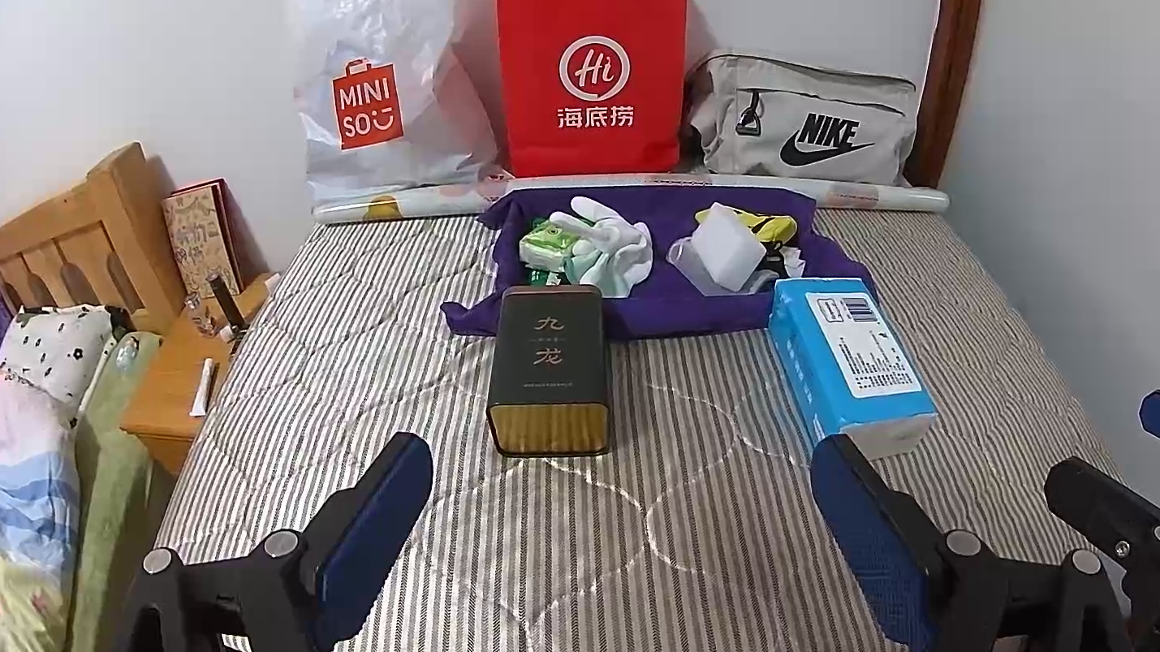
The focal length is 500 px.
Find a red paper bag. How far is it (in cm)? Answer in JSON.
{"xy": [591, 46], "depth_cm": 54.2}
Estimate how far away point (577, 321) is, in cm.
36.3
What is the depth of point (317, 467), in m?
0.319
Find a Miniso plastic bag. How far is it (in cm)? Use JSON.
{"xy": [388, 109], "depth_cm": 49.9}
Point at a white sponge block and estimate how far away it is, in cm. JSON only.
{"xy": [726, 248], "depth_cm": 45.2}
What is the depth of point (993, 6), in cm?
53.8
